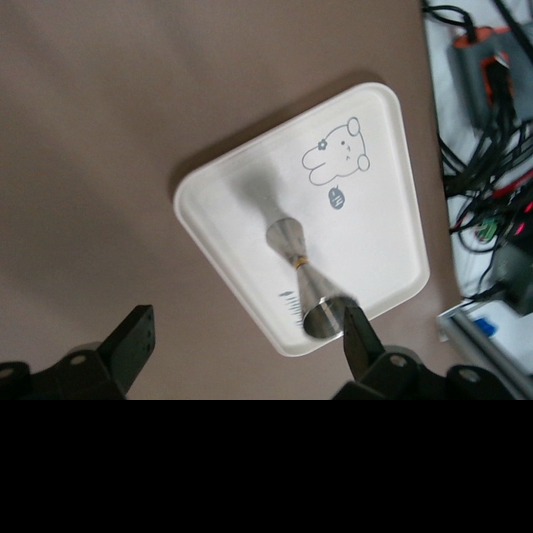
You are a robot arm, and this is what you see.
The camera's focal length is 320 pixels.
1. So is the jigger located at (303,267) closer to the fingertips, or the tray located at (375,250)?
The jigger.
